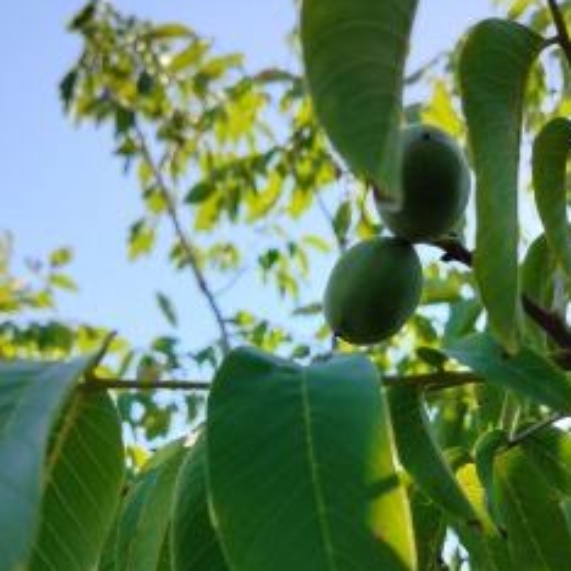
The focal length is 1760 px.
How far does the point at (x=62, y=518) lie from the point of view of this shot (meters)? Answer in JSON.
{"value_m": 0.592}
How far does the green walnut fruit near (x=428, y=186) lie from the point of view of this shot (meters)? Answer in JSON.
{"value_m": 0.703}
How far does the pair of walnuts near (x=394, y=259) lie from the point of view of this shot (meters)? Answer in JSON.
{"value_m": 0.704}
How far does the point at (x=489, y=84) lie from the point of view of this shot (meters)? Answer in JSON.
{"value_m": 0.612}
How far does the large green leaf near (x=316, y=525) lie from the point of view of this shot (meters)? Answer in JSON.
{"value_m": 0.503}
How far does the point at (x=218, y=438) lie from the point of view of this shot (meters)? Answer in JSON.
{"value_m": 0.527}
